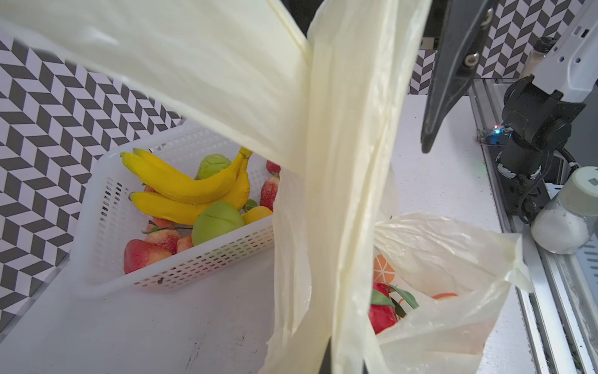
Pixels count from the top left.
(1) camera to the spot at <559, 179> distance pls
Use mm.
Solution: Maybe 385 millimeters.
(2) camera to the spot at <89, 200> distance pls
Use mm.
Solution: Maybe 406 millimeters.
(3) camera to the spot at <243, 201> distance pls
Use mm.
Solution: Maybe 429 millimeters.
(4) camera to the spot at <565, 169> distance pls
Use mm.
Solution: Maybe 388 millimeters.
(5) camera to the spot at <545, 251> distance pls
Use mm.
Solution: Maybe 324 millimeters.
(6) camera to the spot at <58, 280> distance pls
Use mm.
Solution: Maybe 474 millimeters.
